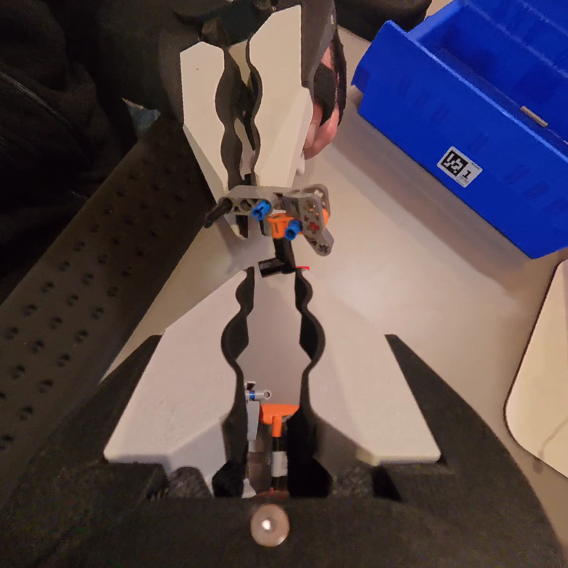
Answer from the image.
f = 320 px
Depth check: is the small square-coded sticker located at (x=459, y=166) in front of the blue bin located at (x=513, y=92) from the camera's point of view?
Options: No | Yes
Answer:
Yes
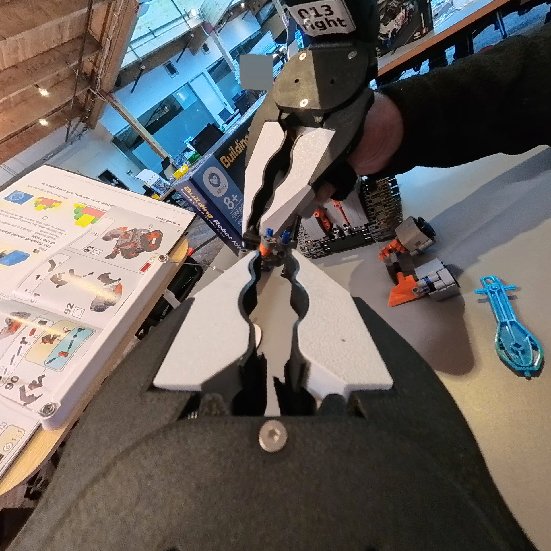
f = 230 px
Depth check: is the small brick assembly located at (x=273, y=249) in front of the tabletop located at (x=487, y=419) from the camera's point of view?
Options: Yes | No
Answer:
Yes
